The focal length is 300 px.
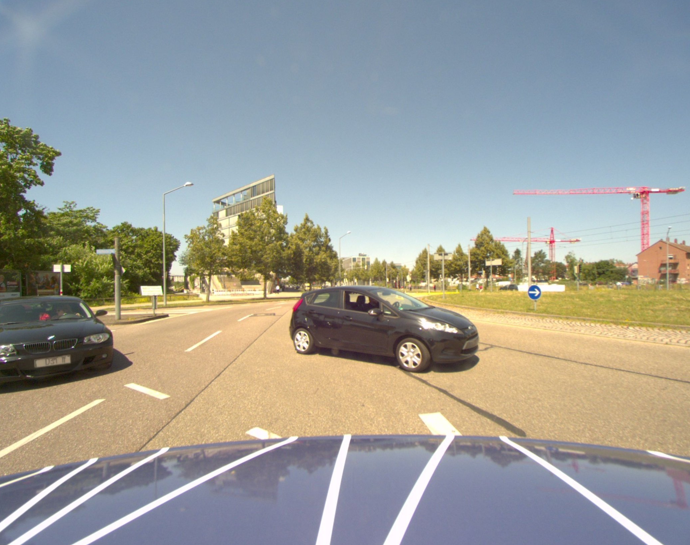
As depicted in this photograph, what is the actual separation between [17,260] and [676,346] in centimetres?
4575

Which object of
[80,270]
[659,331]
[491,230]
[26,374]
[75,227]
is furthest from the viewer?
[491,230]

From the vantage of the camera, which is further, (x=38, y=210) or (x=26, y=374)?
(x=38, y=210)

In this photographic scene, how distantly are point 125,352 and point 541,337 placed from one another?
11.1 m

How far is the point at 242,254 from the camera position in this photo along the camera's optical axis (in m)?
36.5

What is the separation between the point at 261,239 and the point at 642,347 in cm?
3608

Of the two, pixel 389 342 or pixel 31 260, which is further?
pixel 31 260

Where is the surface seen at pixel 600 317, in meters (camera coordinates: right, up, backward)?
(8.37, -1.46, -9.81)

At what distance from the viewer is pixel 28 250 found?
2849 centimetres

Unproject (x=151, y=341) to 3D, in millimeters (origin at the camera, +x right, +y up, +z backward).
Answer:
(-5889, -2112, -9249)

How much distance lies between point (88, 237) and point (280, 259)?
31312 millimetres

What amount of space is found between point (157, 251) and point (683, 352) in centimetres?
8305

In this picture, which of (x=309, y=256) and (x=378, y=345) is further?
(x=309, y=256)

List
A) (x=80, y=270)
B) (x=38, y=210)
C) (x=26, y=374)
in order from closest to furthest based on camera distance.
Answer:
(x=26, y=374) → (x=38, y=210) → (x=80, y=270)

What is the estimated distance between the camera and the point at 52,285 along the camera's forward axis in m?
31.8

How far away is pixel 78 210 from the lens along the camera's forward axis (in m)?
51.8

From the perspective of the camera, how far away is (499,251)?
66888mm

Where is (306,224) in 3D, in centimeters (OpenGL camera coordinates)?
(-593, 732, -4673)

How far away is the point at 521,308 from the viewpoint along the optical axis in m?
13.5

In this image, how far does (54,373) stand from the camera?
4.72 metres

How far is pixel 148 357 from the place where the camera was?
7165mm

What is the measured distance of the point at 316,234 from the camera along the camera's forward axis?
44.9 meters

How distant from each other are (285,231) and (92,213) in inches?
1503
